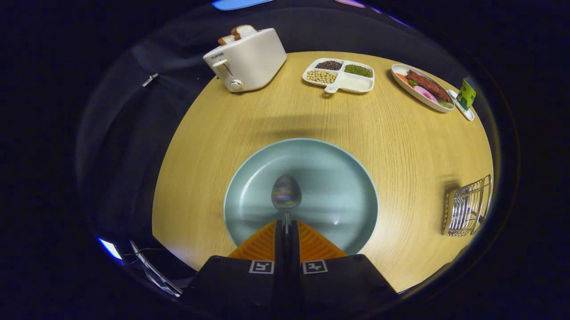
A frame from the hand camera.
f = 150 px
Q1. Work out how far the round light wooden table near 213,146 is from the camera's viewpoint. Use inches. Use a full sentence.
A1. The picture puts the round light wooden table near 213,146 at a depth of 11.0 in.

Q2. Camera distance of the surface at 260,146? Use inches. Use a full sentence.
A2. Seen from the camera, the surface at 260,146 lies at a depth of 9.4 in.

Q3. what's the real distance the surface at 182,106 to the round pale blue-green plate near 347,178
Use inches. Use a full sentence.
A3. In the real scene, the surface at 182,106 and the round pale blue-green plate near 347,178 are separated by 32.9 in, point to point.

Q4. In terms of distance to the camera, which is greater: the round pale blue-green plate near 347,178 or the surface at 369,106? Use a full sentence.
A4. Of the round pale blue-green plate near 347,178 and the surface at 369,106, the more distant from the viewpoint is the surface at 369,106.

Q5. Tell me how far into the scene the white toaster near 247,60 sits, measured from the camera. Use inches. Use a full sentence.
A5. The camera depth at the white toaster near 247,60 is 8.3 in.

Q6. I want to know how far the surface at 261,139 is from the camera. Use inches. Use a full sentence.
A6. The surface at 261,139 lies at roughly 9.7 in from the camera.

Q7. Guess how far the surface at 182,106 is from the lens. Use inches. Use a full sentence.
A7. The estimated depth of the surface at 182,106 from the camera is 22.0 in.

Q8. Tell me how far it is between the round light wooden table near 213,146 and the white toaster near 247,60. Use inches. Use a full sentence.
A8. The actual distance between the round light wooden table near 213,146 and the white toaster near 247,60 is close to 8.8 in.

